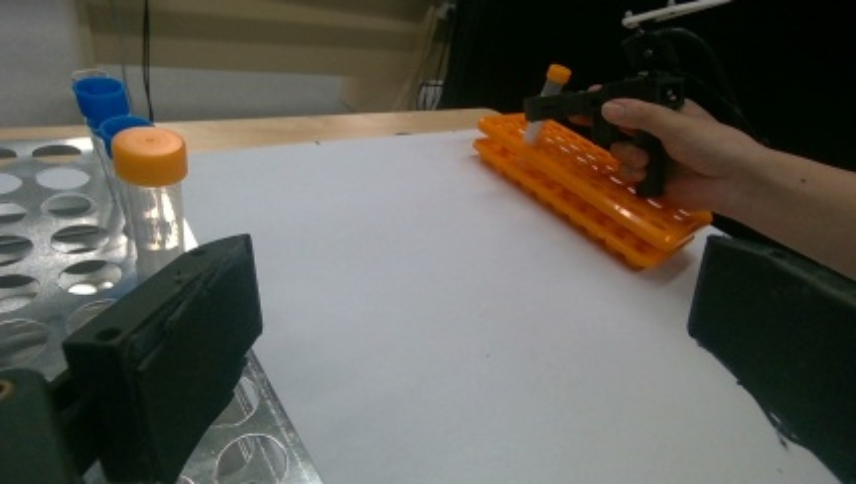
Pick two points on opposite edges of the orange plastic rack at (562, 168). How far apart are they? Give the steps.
Real size ≈ 24.2 cm
Opposite edges: (479, 124), (680, 246)
Apparent size = √((680 − 479)² + (246 − 124)²) = 235 px
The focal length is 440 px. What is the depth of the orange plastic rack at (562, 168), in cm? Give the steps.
Distance = focal length × real size ÷ apparent size = 440 × 24.2 ÷ 235 = 45.3 cm
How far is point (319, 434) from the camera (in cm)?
21.1
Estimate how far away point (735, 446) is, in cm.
27.5
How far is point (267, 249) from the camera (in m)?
0.305
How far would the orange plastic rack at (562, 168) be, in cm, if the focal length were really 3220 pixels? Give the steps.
Distance = focal length × real size ÷ apparent size = 3220 × 24.2 ÷ 235 = 331.6 cm
